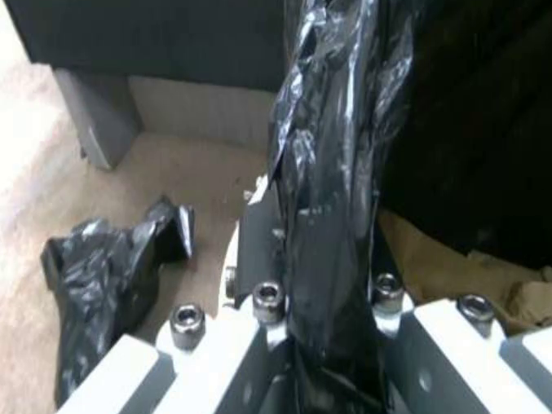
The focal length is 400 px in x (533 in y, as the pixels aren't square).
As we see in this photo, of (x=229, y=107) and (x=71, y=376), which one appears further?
(x=229, y=107)

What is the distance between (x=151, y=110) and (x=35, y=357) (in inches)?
16.51

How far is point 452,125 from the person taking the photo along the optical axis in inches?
7.94

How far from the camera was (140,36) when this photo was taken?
0.540 m

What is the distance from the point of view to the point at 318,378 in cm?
9.4

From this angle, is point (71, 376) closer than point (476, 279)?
No

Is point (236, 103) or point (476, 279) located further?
point (236, 103)

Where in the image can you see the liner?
(333, 173)

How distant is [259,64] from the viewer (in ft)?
1.635

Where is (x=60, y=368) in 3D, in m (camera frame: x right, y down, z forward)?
(-0.268, 0.151, 0.472)

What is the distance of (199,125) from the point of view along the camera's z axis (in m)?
0.787

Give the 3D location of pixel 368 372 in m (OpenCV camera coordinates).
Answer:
(0.021, 0.028, 0.092)

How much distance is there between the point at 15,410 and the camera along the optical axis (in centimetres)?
50.2

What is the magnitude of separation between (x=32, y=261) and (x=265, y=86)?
0.469 meters

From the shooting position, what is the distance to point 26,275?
0.635 m

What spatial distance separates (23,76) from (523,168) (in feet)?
4.028

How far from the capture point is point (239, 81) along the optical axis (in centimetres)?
52.4

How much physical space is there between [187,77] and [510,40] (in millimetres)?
449
